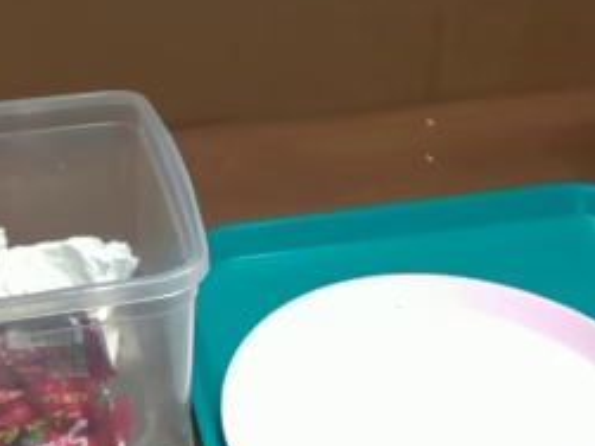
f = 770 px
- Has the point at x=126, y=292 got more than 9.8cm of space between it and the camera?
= Yes.
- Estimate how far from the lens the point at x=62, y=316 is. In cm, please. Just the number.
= 23.7
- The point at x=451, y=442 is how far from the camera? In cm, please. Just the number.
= 32.7
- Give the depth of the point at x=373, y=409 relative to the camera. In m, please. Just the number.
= 0.339
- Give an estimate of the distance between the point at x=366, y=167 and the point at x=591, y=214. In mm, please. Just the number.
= 150
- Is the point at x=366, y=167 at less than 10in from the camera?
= No.
